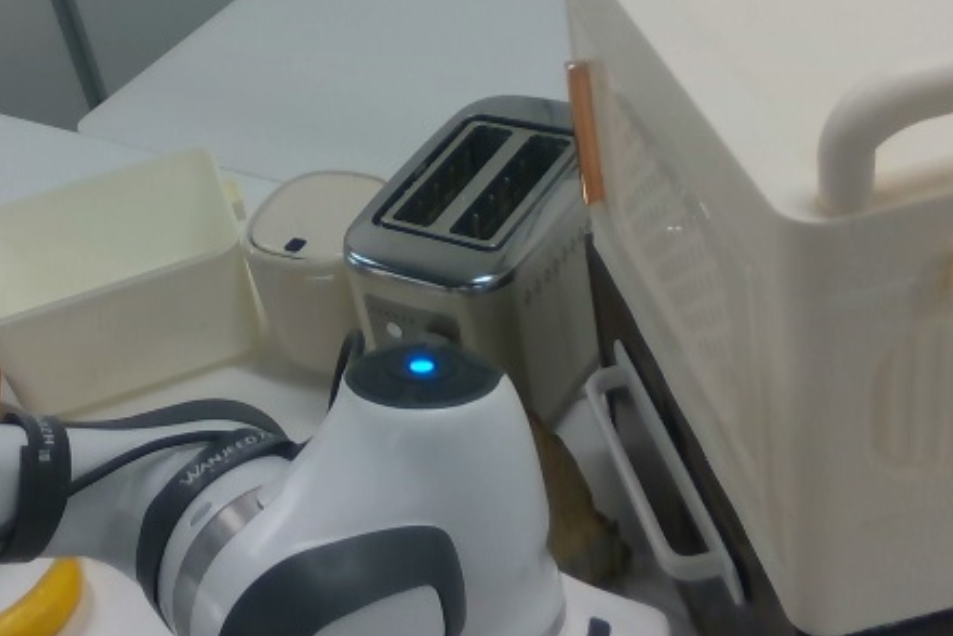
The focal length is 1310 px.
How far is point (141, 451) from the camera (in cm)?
61.9
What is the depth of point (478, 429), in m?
0.554
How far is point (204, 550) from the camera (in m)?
0.558
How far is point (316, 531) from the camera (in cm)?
53.9
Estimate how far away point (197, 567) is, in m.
0.556
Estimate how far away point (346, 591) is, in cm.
52.7
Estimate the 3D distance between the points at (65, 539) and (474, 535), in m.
0.188
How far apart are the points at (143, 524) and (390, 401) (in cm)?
13.6
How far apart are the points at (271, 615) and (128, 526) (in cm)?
11.3
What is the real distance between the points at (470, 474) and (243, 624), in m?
0.112
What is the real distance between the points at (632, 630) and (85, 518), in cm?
26.0
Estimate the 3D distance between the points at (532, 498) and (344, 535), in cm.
9.3
